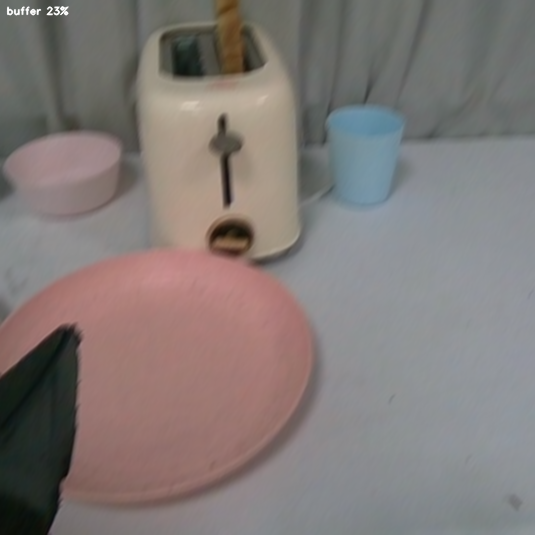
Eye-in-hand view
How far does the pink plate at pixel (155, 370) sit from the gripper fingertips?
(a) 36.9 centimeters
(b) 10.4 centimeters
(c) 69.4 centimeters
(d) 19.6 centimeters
a

